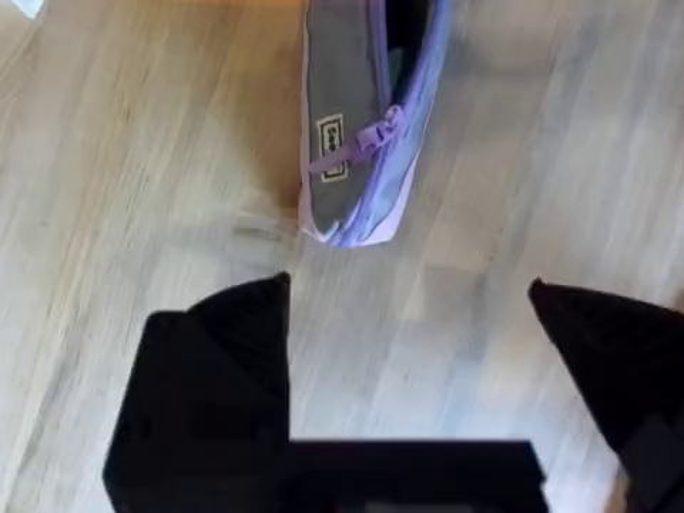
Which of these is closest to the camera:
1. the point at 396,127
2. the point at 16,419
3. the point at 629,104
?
the point at 396,127

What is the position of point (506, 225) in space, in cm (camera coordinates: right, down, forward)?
(11.9, -2.2, 39.2)

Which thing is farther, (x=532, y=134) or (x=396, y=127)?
(x=532, y=134)

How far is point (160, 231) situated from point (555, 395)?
31.4cm

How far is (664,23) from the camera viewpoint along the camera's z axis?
1.315ft

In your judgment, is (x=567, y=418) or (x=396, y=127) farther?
(x=567, y=418)

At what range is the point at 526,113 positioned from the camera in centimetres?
39.4

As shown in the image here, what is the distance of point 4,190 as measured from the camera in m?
0.368

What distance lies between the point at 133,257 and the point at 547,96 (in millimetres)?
327

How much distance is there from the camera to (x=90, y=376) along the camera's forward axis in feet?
1.216

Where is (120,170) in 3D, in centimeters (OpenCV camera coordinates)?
(-16.5, -6.4, 37.4)

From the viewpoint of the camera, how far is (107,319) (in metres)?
0.372

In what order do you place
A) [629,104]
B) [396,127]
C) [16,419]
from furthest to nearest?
[629,104], [16,419], [396,127]

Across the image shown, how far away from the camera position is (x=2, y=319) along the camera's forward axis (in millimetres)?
367

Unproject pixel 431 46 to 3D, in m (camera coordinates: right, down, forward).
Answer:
(0.053, -0.126, 0.319)

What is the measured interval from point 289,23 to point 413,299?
8.79 inches

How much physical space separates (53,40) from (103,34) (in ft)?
0.125

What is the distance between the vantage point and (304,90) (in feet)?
1.107

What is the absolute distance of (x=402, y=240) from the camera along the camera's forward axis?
15.25 inches

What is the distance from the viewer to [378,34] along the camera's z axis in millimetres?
289

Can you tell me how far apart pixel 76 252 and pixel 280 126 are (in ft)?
0.588

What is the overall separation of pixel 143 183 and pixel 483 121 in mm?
255
